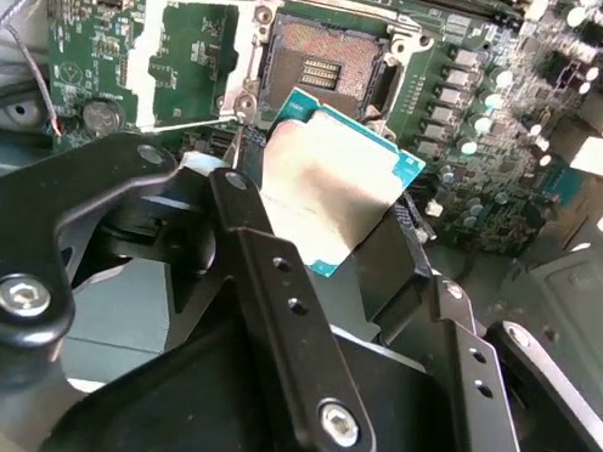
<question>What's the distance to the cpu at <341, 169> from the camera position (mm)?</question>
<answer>Approx. 146 mm</answer>
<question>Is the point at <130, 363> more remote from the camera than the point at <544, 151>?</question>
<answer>No</answer>
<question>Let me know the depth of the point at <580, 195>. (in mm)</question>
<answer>Approx. 282 mm</answer>
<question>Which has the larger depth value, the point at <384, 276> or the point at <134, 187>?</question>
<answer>The point at <384, 276></answer>
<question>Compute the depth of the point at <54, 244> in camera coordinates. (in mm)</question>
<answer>Approx. 71 mm</answer>
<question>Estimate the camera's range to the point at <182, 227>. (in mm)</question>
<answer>Approx. 107 mm</answer>
